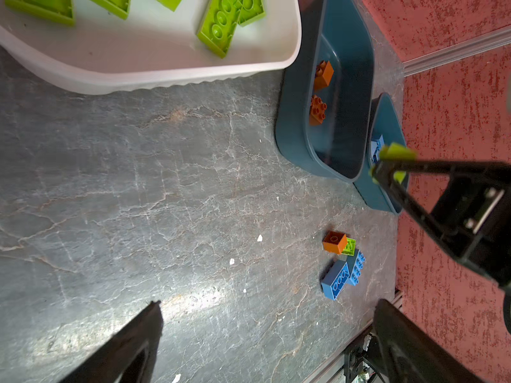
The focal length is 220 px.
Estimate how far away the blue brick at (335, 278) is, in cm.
39.5
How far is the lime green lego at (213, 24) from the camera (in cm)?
22.0
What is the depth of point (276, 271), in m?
0.312
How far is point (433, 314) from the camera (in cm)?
68.7
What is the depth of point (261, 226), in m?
0.290
